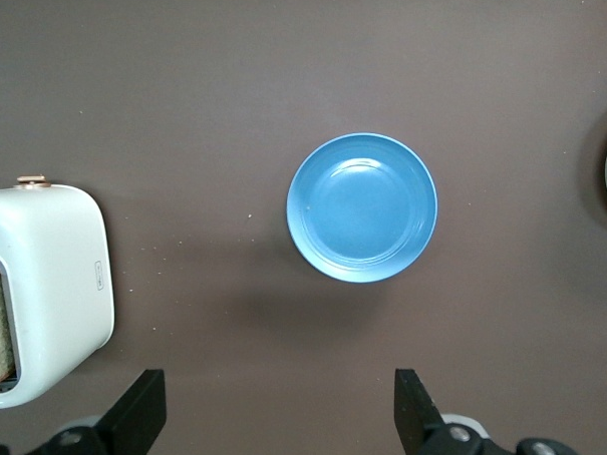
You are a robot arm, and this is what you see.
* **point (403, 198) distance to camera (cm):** 52
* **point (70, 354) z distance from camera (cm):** 44
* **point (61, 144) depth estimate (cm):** 52
